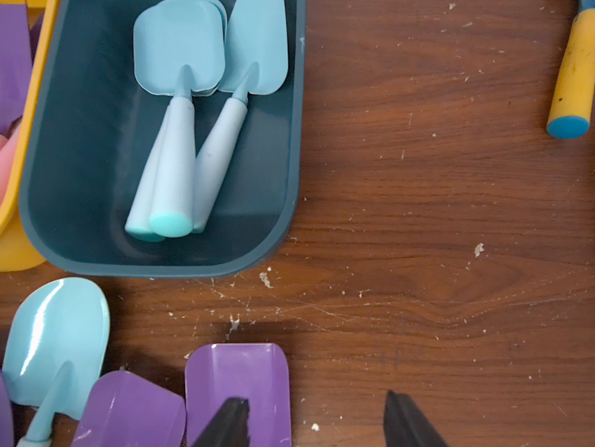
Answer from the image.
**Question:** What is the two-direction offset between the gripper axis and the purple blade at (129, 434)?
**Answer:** 11.8 centimeters to the left, then 10.9 centimeters down

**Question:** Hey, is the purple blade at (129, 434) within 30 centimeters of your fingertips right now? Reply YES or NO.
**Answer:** YES

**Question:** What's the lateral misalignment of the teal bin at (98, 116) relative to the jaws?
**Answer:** 16.1 centimeters to the left

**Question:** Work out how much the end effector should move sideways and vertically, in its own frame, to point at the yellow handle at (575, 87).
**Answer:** 20.3 centimeters to the right, then 7.6 centimeters up

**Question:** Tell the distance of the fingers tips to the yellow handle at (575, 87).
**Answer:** around 29.8 centimeters

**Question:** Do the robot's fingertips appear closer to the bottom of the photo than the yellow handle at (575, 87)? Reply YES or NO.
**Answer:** YES

